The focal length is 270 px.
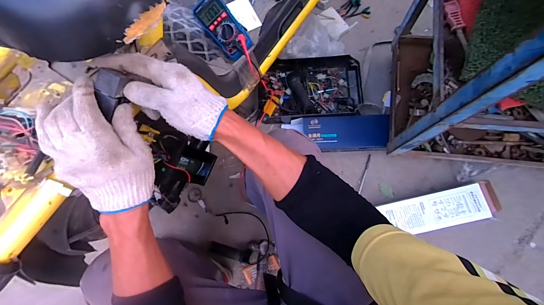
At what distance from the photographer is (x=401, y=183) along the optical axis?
2.949 feet

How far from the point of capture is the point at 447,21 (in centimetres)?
56.5

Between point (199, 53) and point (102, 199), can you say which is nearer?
point (102, 199)

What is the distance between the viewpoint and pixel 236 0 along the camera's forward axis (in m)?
0.635

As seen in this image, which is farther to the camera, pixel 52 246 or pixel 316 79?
pixel 316 79

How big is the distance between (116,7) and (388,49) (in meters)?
0.905

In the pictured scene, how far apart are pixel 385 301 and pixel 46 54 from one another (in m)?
0.461

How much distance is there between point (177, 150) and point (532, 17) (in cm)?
72.0

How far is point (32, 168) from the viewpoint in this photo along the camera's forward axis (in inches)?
12.57

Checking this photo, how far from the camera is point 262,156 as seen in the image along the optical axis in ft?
1.209

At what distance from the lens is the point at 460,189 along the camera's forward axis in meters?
0.830

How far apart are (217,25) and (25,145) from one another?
409 mm

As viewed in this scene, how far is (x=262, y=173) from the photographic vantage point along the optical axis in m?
0.379

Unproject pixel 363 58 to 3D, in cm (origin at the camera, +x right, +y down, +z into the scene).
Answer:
(33.2, -34.2, 98.7)

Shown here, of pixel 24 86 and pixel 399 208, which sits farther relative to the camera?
pixel 399 208

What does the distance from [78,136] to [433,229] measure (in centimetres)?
90.2

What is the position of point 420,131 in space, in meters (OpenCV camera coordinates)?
(0.332, -0.047, 0.606)

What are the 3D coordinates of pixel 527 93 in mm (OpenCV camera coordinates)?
(474, -110, 503)

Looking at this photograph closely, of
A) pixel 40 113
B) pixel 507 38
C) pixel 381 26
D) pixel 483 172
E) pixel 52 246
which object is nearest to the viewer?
pixel 40 113

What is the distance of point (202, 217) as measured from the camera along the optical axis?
0.907 m

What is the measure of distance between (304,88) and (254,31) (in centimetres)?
33.5

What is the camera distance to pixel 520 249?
82.6cm

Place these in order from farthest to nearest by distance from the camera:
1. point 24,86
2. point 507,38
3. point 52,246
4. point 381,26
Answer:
point 381,26
point 52,246
point 507,38
point 24,86
